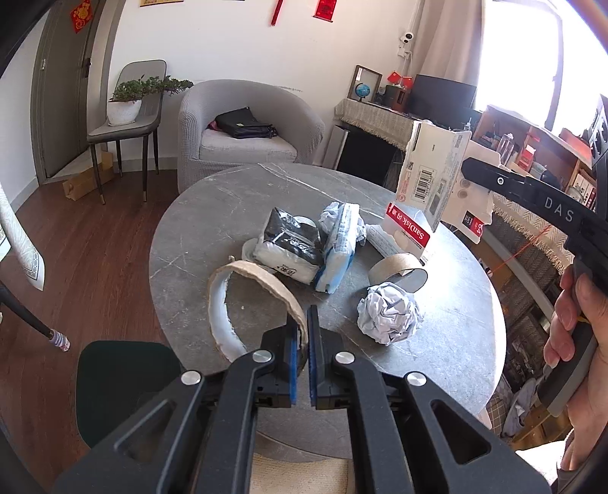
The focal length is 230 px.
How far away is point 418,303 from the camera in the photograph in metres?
0.220

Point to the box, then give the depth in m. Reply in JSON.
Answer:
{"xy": [425, 190], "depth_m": 0.168}

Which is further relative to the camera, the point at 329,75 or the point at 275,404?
the point at 329,75

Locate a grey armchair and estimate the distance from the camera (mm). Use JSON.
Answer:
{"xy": [246, 124], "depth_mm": 1095}

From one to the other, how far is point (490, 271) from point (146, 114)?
208.9 cm

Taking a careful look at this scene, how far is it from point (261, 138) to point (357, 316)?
119.2cm

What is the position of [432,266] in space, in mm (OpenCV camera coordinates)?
(176, 19, 281)

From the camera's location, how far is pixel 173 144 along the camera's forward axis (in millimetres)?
1325

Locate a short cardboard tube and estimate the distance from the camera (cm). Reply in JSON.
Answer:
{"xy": [399, 269], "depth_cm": 19.0}

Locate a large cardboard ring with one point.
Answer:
(243, 303)

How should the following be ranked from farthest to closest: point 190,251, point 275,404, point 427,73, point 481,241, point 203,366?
point 427,73 → point 481,241 → point 190,251 → point 203,366 → point 275,404

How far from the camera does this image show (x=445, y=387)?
146 millimetres

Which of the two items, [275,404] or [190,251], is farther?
[190,251]

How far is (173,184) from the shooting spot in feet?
4.188

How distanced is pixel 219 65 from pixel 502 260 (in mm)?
1936

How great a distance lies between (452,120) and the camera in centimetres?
102.2

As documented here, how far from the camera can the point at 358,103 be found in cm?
132.3

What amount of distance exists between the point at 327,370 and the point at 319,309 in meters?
0.114

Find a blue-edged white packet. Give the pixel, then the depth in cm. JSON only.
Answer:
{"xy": [338, 247], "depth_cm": 17.4}

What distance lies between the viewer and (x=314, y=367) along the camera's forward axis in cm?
7.6

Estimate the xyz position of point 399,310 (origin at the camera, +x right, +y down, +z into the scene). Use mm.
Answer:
(73, 43, 159)

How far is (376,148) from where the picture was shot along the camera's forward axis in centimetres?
151.6

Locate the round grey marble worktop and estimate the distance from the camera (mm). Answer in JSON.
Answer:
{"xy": [228, 213], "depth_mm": 263}
